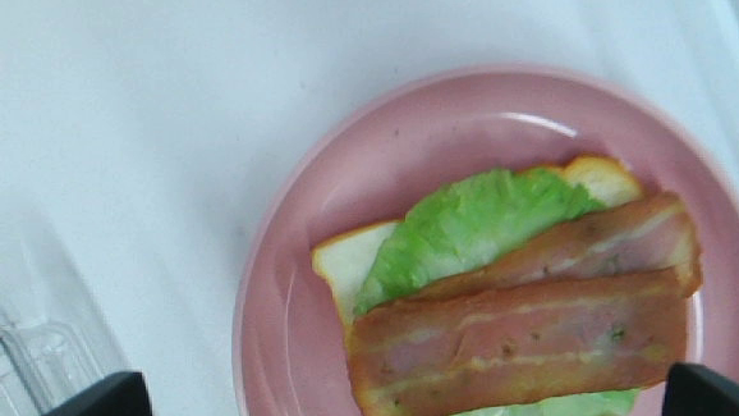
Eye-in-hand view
Input: Suppose the picture is reflected across a vertical line. Would the bread slice at column 342, row 260 then sit to the left or right of the sandwich at column 509, row 315?
Output: right
Input: If I want to set a napkin beside the lettuce at column 483, row 215 on the side away from the bread slice at column 342, row 260, which side of the lettuce at column 483, row 215 is that in the image, right or left?
Output: right
